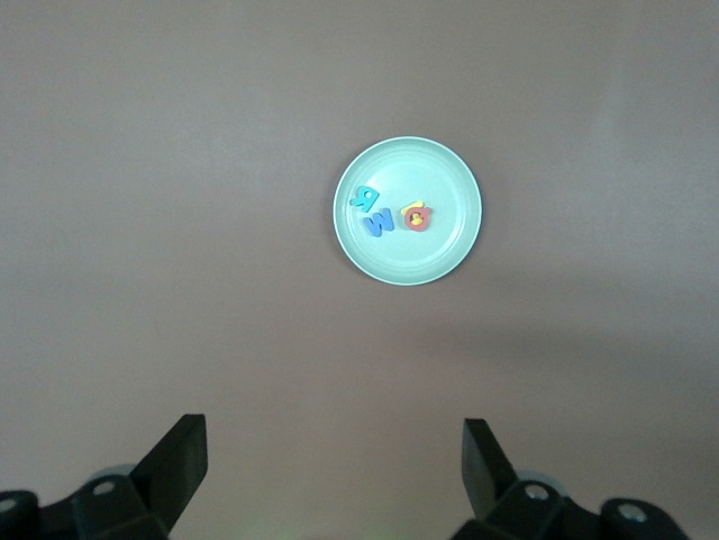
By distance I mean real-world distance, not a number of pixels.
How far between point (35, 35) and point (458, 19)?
586mm

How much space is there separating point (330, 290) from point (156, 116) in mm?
350

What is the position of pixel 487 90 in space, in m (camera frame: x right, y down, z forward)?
(0.168, -0.249, 0.586)

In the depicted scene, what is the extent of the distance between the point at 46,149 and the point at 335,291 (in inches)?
18.45

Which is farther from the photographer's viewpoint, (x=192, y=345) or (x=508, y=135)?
(x=192, y=345)

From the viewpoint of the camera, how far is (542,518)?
9.5 cm

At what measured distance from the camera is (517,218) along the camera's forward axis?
1.999ft

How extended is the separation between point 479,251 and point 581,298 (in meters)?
0.163

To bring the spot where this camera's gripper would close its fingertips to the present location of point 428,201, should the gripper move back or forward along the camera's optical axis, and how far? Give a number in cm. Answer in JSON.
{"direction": "forward", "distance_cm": 44.3}

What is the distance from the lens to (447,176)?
23.49 inches

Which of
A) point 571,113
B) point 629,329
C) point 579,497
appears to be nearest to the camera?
point 571,113

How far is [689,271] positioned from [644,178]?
0.149m

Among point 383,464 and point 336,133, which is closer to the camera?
point 336,133

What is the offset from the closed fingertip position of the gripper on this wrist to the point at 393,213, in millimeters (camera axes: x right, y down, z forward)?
(53, -149, 449)

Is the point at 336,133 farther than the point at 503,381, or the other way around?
the point at 503,381

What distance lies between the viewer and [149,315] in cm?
65.9

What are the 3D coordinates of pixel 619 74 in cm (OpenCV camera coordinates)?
(34.2, -26.6, 57.5)

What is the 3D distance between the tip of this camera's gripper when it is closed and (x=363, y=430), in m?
0.535

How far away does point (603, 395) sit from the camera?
64.2 centimetres

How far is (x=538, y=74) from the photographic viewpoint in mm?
580

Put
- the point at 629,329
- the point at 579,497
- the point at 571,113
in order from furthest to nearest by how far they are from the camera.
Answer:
the point at 579,497 → the point at 629,329 → the point at 571,113

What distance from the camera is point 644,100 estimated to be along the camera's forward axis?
578 millimetres

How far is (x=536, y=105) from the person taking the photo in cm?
58.6

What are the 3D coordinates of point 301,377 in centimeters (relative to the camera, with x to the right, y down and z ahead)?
(-9.3, 15.6, 66.2)

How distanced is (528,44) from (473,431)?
0.593 m

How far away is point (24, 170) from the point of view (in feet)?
2.080

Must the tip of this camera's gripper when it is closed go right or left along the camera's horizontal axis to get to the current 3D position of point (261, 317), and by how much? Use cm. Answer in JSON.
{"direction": "left", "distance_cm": 14.2}
